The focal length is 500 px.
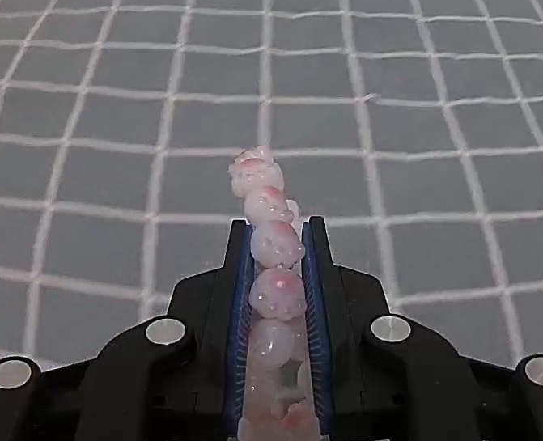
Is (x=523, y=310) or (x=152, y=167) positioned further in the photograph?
(x=152, y=167)

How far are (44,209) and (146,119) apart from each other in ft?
0.232

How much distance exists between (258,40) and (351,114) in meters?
0.076

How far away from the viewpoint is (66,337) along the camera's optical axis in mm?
190

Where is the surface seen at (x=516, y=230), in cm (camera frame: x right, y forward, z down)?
(11.4, 21.4, 0.9)

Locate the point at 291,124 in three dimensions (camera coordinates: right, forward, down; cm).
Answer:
(1.0, 24.5, -4.8)

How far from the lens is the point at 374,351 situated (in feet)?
0.245

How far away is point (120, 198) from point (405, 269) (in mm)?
129

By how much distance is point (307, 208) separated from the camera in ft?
0.725

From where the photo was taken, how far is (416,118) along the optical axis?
0.247 m

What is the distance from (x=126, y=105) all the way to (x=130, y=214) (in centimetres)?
6.7

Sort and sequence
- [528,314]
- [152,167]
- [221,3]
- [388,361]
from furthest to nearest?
[221,3] → [152,167] → [528,314] → [388,361]

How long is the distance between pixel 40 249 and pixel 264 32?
0.177m

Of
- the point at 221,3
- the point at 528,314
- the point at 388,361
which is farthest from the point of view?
the point at 221,3

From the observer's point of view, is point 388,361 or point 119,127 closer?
point 388,361

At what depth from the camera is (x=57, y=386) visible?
0.235 ft

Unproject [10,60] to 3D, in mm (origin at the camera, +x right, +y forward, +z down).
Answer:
(-160, 262, -91)

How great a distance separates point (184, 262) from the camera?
0.683 feet

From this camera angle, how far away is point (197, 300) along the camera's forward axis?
9.2cm

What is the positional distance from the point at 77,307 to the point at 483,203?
187 mm

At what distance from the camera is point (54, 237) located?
0.209 meters

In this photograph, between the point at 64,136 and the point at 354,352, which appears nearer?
the point at 354,352

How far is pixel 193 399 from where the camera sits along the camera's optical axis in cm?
7.0
